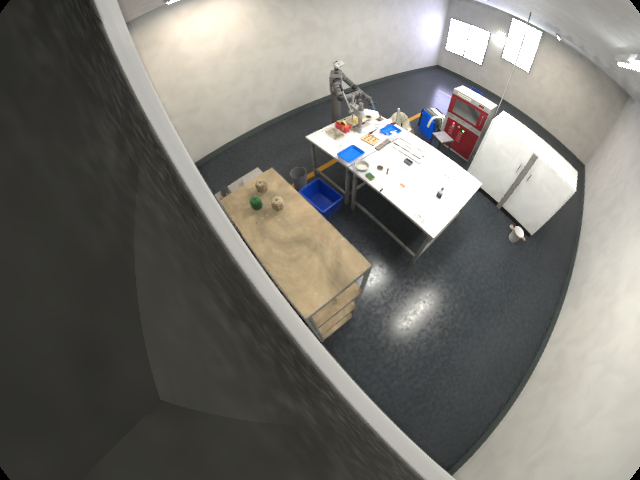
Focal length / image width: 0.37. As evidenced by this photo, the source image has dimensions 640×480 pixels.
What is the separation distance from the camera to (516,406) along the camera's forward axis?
1.56 m

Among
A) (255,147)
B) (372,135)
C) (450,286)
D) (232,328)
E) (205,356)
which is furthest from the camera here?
(255,147)

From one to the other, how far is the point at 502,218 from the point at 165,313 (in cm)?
421.5

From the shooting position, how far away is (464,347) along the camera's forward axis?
2209 millimetres

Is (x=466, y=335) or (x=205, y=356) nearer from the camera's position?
(x=205, y=356)

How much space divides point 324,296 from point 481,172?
3.44 metres

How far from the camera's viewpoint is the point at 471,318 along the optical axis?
2365mm

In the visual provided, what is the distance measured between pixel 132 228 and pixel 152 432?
217 millimetres

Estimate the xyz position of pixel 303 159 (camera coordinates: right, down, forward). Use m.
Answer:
(-0.276, -1.348, 3.800)

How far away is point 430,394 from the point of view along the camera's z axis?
200.2 cm

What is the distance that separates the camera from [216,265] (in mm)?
606

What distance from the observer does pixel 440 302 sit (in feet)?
8.24

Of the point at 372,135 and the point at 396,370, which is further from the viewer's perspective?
the point at 372,135

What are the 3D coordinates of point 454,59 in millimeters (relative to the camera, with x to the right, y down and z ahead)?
(4573, -6137, 5449)

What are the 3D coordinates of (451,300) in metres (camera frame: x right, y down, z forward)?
(1.599, 0.736, 2.506)

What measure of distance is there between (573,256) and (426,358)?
357.6 cm

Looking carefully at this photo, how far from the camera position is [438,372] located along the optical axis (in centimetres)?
211.4

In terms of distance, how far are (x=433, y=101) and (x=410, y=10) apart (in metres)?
2.75

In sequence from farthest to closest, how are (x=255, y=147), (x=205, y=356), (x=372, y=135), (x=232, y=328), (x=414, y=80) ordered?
1. (x=414, y=80)
2. (x=255, y=147)
3. (x=372, y=135)
4. (x=232, y=328)
5. (x=205, y=356)

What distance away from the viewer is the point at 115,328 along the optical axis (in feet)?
0.32

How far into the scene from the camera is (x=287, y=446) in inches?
6.99

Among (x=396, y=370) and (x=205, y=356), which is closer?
(x=205, y=356)

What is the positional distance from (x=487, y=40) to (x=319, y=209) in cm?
771.5
